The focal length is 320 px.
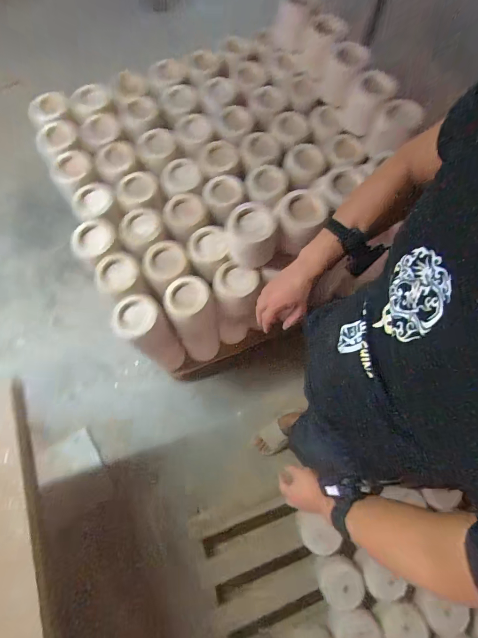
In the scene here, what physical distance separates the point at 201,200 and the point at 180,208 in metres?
0.065

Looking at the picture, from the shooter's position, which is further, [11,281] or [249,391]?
[11,281]

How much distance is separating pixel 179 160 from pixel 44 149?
0.455m

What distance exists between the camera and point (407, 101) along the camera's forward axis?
91.0 centimetres

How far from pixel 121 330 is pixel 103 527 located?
2.503 feet

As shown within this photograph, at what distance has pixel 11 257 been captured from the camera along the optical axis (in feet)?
4.625

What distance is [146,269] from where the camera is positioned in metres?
0.885

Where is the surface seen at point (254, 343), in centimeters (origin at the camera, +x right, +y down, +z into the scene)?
(5.8, 10.2, 130.1)

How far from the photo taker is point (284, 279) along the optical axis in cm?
62.2

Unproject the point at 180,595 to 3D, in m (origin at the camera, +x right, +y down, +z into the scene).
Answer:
(-0.189, 0.891, 1.007)

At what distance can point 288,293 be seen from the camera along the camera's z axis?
626 millimetres

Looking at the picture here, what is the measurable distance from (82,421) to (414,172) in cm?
131.2

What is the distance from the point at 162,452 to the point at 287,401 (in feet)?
1.729

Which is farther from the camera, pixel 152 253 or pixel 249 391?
pixel 249 391

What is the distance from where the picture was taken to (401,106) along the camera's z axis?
3.032 feet

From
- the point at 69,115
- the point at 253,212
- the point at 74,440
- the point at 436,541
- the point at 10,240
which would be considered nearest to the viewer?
the point at 436,541

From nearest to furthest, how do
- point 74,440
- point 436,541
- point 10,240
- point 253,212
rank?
point 436,541 → point 253,212 → point 74,440 → point 10,240

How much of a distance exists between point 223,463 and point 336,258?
96.2cm

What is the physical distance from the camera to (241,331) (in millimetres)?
1283

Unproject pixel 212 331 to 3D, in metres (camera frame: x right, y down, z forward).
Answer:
(-0.088, 0.042, 1.037)

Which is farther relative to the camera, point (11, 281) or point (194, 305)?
point (11, 281)

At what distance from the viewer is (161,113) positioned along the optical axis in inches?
39.39

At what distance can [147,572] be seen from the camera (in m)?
1.037
